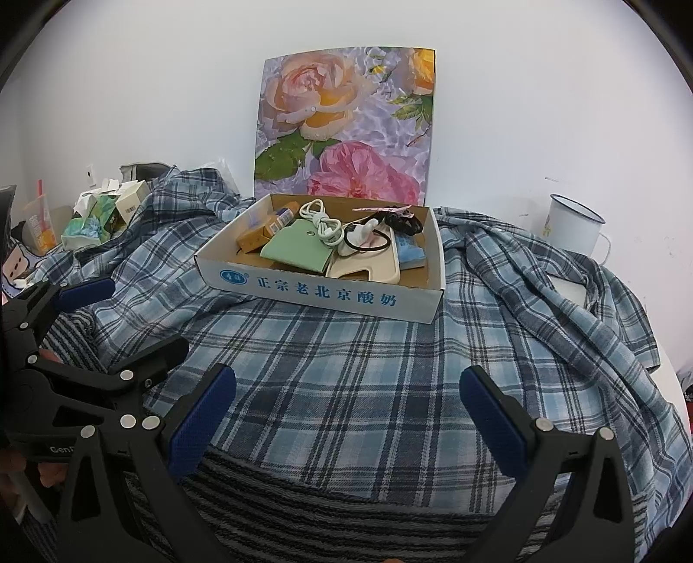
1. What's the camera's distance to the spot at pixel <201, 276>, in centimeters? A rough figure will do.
27
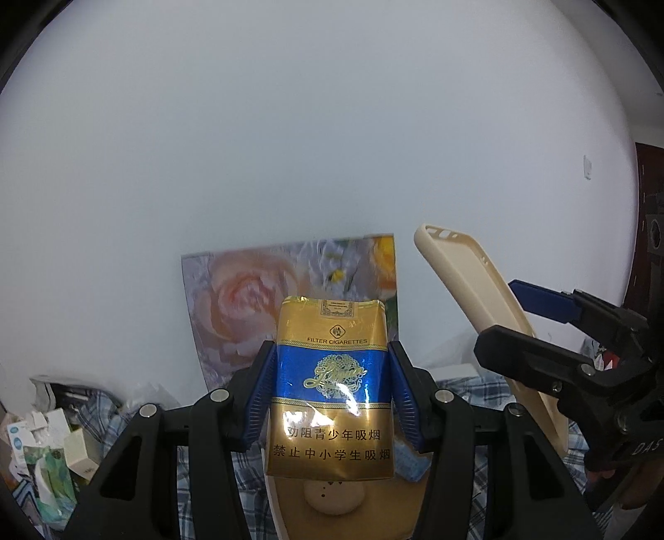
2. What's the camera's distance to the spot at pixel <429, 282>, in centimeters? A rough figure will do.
43
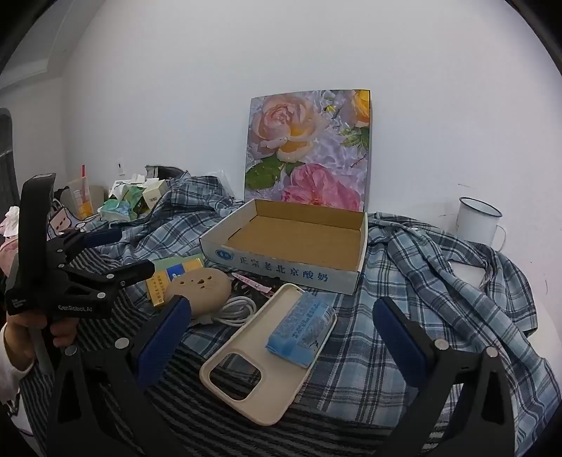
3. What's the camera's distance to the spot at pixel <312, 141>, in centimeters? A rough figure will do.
43
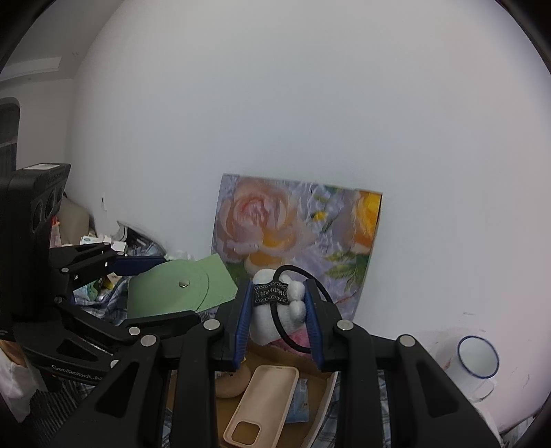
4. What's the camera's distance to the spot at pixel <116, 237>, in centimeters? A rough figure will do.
56
